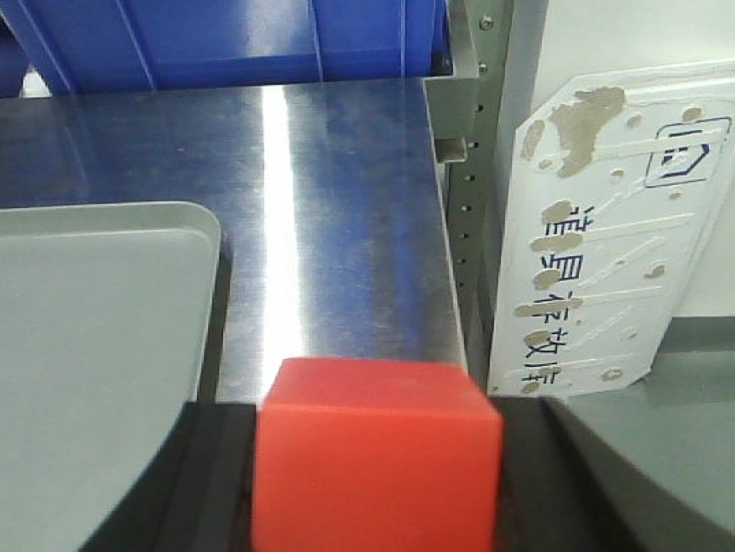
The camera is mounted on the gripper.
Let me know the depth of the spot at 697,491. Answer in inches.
44.7 inches from the camera.
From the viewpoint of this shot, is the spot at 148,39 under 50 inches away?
yes
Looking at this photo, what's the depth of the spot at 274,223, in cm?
Estimated at 42.8 centimeters.
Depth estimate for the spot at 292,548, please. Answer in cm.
About 8.3 centimeters.
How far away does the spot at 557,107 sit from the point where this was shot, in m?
0.789 meters, roughly.
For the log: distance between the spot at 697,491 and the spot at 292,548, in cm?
Looks like 123.0 centimeters.
